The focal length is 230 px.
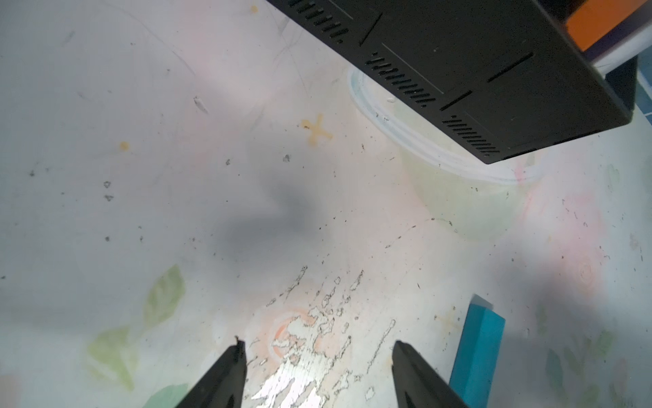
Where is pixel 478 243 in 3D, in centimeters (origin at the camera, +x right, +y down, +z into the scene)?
(14.8, 2.6, 21.4)

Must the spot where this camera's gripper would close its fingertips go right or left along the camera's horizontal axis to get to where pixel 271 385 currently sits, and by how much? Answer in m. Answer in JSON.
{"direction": "left", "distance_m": 0.031}

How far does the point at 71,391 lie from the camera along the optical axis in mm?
109

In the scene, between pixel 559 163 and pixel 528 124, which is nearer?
pixel 528 124

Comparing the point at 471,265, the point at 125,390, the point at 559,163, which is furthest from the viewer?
the point at 559,163

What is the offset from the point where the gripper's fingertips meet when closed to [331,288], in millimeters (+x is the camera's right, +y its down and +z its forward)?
(7, -1, 65)

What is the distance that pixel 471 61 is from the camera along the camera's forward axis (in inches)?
5.62

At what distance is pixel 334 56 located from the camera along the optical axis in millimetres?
171

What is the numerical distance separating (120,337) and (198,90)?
0.437ft

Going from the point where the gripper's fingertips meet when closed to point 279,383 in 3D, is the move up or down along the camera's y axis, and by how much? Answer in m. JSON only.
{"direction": "down", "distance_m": 0.050}

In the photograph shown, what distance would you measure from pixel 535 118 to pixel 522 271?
0.493 ft

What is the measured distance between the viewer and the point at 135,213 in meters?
0.12

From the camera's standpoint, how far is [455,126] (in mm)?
195

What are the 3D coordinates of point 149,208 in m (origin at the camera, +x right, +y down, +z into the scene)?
(-0.094, -0.002, 0.125)

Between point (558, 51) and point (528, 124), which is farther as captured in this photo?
point (528, 124)

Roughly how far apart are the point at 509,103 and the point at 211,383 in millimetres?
224

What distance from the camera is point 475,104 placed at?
17.0cm

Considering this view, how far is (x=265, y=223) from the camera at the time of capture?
14.6 centimetres

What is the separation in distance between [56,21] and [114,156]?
0.221ft

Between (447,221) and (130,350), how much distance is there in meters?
0.23

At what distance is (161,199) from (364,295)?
143mm

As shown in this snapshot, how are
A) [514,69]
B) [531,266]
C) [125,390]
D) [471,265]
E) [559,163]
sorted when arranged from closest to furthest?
[125,390] < [514,69] < [471,265] < [531,266] < [559,163]

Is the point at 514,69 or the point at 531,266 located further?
the point at 531,266

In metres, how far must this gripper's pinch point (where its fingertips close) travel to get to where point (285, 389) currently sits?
0.08

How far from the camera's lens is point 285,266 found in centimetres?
15.0

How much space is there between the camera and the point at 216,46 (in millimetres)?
142

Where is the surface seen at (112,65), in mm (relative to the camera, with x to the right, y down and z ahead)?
(-112, -74, 123)
